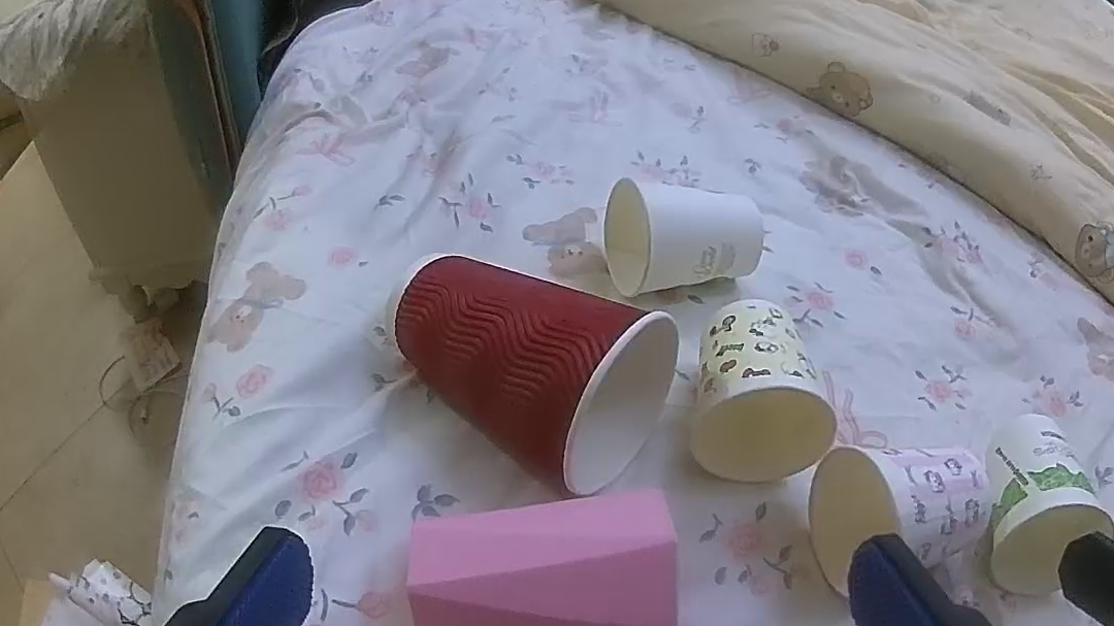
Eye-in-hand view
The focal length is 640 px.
Exceeds 0.026 metres in width: the white cup at pixel x=663, y=234?
=> yes
In this picture, how far from the camera is the beige duvet at pixel x=1024, y=86? Round it.
=> approximately 0.56 metres
Distance of the beige duvet at pixel x=1024, y=86 relative to the white cup at pixel x=663, y=234? Round it.
=> approximately 0.58 metres
